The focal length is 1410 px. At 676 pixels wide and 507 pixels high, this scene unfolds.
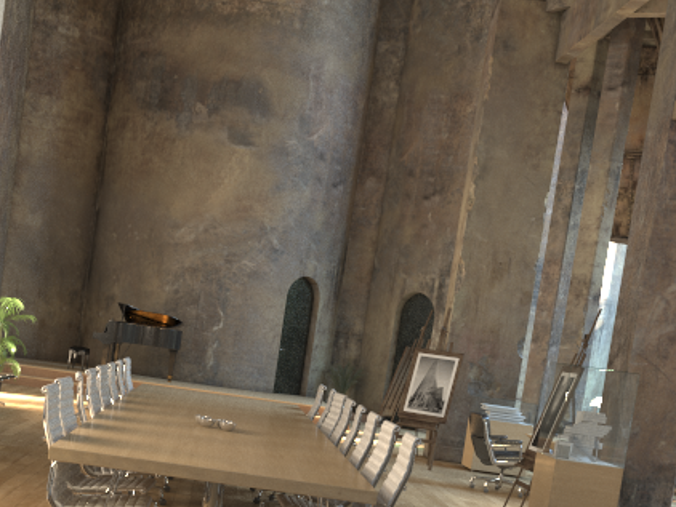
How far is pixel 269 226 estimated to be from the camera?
2656cm

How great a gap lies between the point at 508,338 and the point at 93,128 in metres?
11.0

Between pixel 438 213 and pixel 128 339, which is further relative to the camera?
pixel 438 213

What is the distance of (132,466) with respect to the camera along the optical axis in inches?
262

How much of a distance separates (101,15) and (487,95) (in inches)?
398

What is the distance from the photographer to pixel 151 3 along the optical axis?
89.3 feet

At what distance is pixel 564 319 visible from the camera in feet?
63.9

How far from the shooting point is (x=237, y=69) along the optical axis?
87.0 ft

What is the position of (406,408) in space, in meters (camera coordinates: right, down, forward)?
(0.89, 2.02, 18.40)

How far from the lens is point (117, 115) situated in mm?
27598

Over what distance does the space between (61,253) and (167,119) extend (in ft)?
10.7

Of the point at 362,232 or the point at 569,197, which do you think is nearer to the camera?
the point at 569,197

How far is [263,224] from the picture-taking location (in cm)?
2651

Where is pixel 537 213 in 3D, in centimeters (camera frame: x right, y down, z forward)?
(277, -52, 2024)

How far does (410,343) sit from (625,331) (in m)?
14.1

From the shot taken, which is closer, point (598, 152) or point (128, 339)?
point (598, 152)

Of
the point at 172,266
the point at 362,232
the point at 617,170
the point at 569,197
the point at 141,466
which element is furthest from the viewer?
the point at 362,232

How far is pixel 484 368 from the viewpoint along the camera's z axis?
2006 cm

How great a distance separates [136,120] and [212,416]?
17.1 m

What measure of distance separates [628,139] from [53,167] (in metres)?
10.8

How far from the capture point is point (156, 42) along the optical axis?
88.7 feet

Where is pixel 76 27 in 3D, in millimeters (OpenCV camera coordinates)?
(-4922, -4190, 27035)

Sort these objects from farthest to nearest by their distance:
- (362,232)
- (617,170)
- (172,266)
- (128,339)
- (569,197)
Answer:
(362,232) → (172,266) → (128,339) → (569,197) → (617,170)
